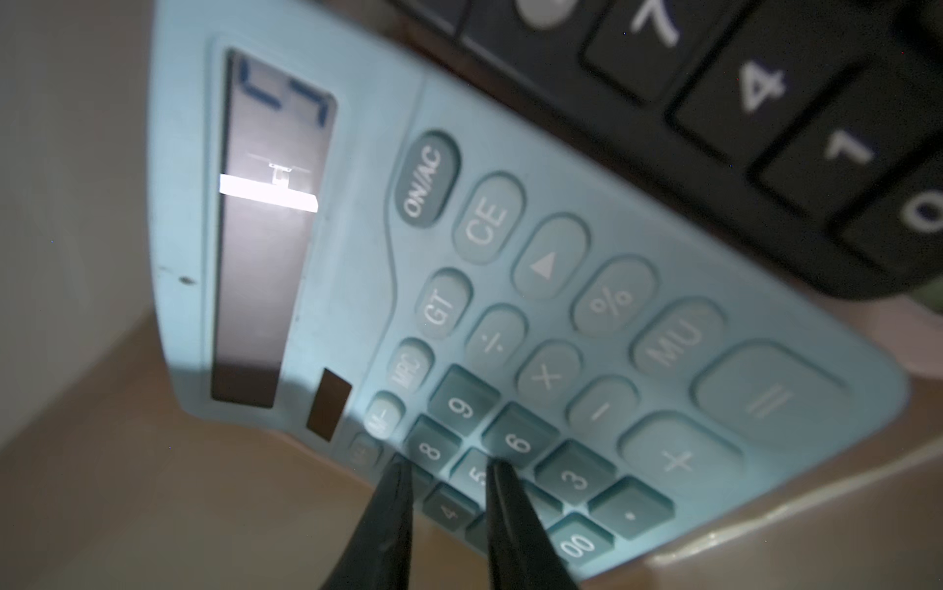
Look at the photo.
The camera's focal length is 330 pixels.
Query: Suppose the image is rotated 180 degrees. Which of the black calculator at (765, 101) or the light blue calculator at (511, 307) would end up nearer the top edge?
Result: the light blue calculator
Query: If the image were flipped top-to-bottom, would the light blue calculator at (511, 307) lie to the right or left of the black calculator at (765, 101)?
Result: left
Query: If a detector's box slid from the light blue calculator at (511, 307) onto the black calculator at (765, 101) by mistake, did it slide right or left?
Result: right
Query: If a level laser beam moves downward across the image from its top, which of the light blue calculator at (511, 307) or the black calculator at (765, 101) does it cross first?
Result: the black calculator
